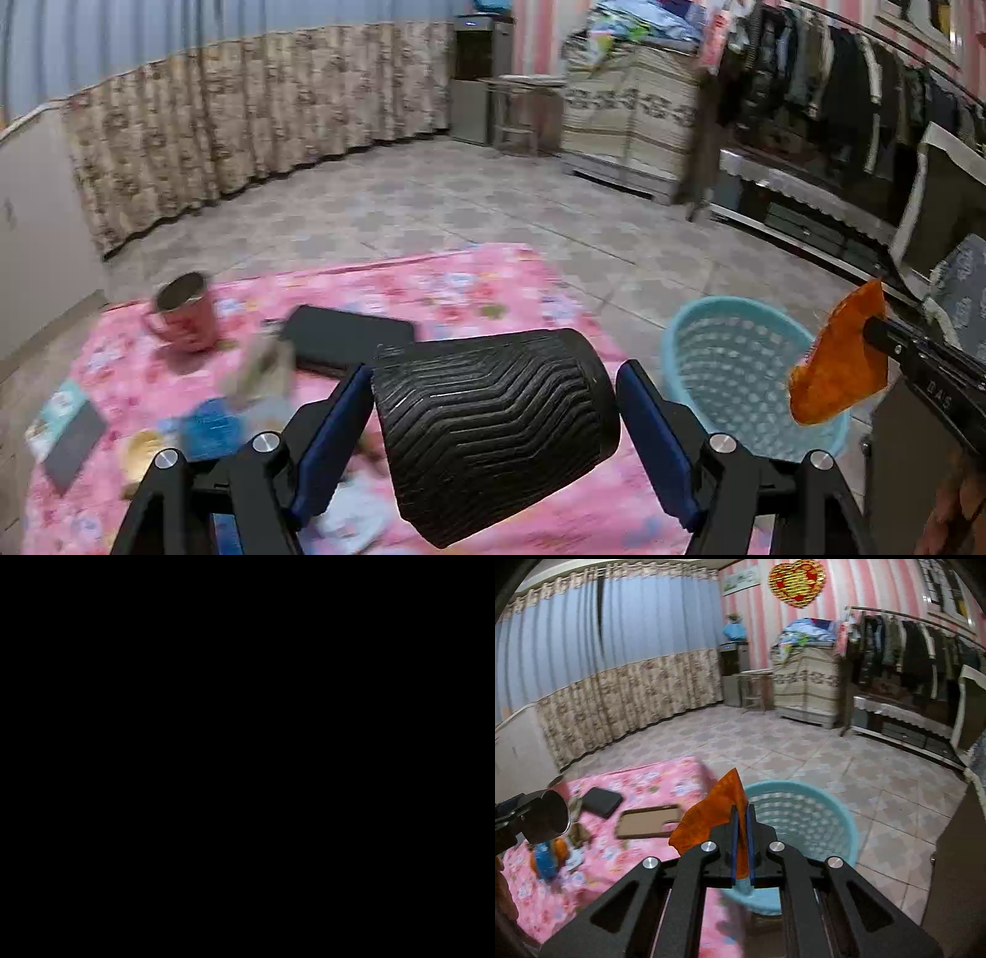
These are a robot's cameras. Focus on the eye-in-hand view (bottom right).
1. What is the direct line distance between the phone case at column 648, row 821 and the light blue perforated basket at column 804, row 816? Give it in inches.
12 inches
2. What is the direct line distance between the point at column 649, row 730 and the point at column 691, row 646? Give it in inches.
54 inches
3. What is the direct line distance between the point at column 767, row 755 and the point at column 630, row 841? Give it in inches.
50 inches
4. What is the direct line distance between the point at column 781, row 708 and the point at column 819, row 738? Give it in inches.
26 inches
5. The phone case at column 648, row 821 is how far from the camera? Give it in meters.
0.33 meters
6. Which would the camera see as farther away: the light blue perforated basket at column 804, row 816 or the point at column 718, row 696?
The point at column 718, row 696
